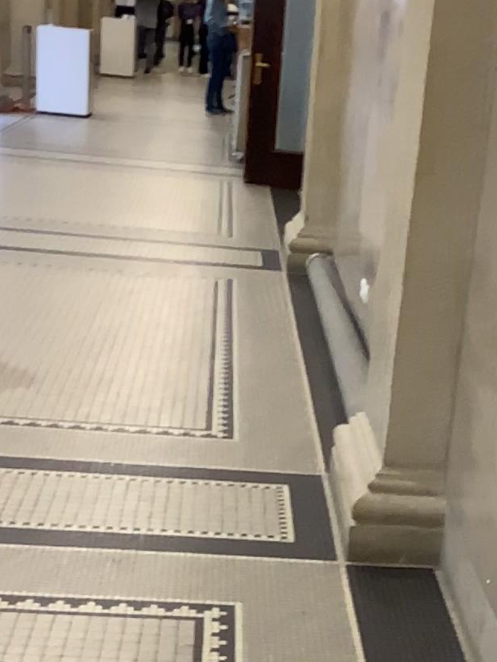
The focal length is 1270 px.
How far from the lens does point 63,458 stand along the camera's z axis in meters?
4.29

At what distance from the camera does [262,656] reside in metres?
3.05

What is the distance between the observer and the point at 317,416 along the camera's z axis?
189 inches

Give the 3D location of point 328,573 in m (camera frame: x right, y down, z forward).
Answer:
(0.23, 0.68, 3.55)

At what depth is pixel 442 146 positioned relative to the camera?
3456 millimetres

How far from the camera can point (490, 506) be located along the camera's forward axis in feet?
10.0

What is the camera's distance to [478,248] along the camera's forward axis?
11.1 feet

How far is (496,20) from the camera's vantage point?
3245 millimetres

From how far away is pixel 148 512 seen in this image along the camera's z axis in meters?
3.89

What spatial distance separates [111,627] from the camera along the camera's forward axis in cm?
316
